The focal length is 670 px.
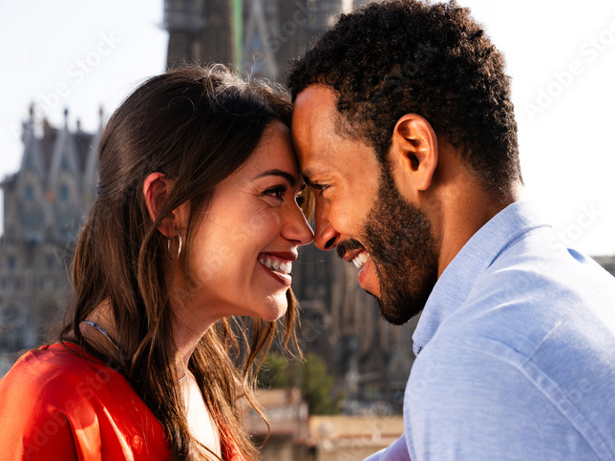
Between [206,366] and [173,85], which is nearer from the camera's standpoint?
[173,85]

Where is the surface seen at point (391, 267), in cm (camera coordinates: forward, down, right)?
(130, 7, 16)

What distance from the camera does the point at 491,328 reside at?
0.82 metres

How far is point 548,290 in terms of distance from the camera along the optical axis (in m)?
0.89

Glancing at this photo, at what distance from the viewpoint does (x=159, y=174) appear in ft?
5.23

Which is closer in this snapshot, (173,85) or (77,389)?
(77,389)

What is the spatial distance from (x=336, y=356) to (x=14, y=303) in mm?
17129

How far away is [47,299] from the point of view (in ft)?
114

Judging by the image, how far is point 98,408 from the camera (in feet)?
4.51

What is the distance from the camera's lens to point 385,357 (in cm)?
3239

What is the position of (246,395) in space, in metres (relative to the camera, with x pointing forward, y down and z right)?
(2.12, 0.52, -0.19)

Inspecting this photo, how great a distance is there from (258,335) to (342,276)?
30174 millimetres

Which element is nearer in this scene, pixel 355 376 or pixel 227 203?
pixel 227 203

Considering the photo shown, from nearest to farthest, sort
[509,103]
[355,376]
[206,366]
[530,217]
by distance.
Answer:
[530,217] < [509,103] < [206,366] < [355,376]

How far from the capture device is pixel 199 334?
5.89 feet

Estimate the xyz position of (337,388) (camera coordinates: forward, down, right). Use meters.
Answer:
(29.75, 7.09, 1.35)

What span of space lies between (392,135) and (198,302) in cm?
72

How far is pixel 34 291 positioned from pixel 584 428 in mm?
37558

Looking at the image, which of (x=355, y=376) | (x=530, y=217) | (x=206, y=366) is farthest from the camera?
(x=355, y=376)

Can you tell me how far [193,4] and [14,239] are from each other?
15.6 m

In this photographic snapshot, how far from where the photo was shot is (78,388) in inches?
53.2

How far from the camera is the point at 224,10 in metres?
32.0
